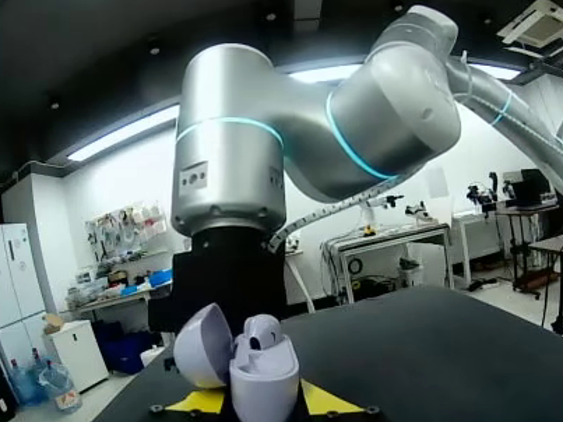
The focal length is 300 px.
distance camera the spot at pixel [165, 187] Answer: About 323 cm.
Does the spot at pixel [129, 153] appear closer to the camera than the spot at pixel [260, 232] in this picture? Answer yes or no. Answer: no
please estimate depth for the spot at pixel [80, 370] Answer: Maybe 189 cm.
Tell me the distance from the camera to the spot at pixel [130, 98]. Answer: 282 cm from the camera.
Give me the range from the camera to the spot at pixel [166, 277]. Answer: Somewhere near 269 cm.
